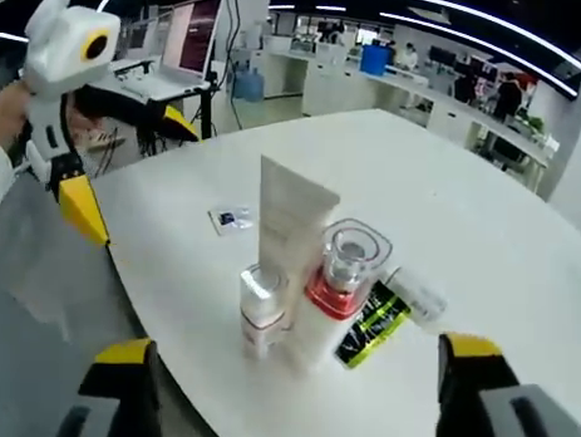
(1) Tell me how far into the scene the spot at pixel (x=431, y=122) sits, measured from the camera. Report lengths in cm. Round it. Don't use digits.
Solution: one hundred ninety-five centimetres
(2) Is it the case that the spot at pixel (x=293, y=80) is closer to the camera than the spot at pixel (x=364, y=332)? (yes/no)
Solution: no
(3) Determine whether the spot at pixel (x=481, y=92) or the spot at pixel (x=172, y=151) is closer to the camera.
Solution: the spot at pixel (x=172, y=151)
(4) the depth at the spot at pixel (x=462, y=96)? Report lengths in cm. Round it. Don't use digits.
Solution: two hundred ninety-eight centimetres
